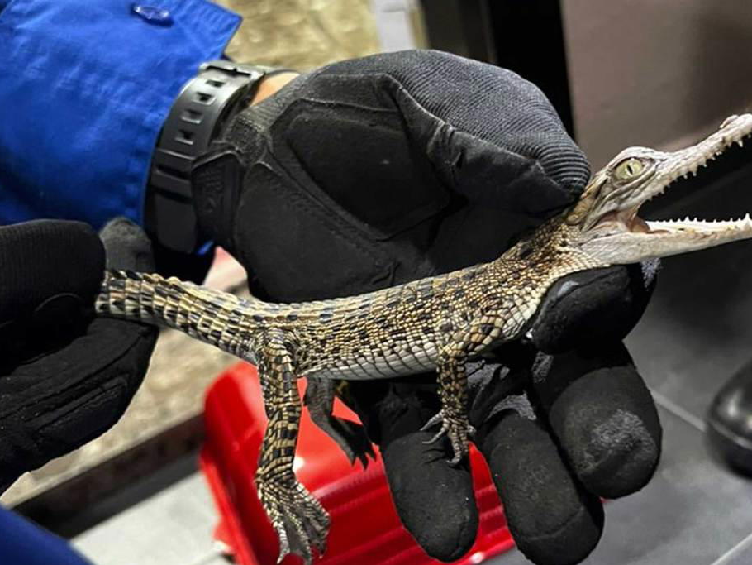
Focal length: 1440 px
Prompt: Find the depth of the spot at pixel <626, 449>. Give it in mm. Digits only.
Response: 420

Prompt: Camera distance of the baby crocodile @ <418, 318>, in mm? Digits only.
Response: 467

Prompt: Please report the distance between the lens and the black wristwatch @ <190, 144>. Give it in mm. Digits only.
Response: 508

Prompt: How much distance separates the camera from the black tactical glove @ <434, 214>, in mm? Digits only.
Response: 472

Prompt: Compute the depth of the spot at pixel <18, 392> in camera coordinates. Give it in mm. Digits only.
Response: 453

Prompt: Estimate the camera's range to the spot at pixel <439, 340>. Give it in mm. Digits only.
Response: 461

Prompt: Could you estimate how far the spot at pixel <355, 40> is from the camera, in mm? Digits only.
Response: 756

Prompt: Measure the straight-line distance from the baby crocodile @ <418, 318> to the black tactical glove @ <434, 214>. Give it in mm. Digits only.
Response: 34

